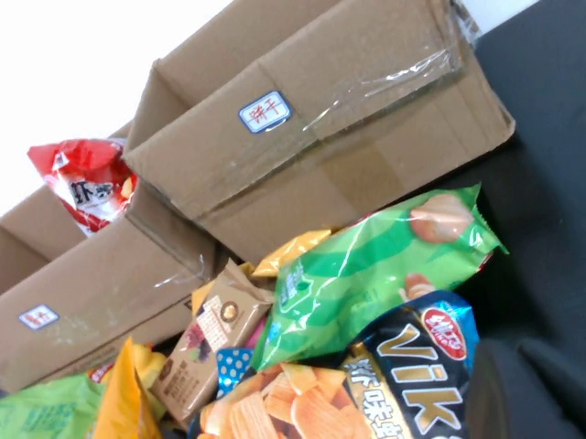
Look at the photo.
**What is the distance between the camera and the surface at (77,353)?**
58 centimeters

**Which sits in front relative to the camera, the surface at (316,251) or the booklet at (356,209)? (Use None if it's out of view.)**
None

**What distance separates the surface at (545,98) from the camera?**
46 centimeters

**Where along the depth axis is the blue chips bag at (404,366), counting from the camera? (Use None if it's out of view.)**
34 centimeters

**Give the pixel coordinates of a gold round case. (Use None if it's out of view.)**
None

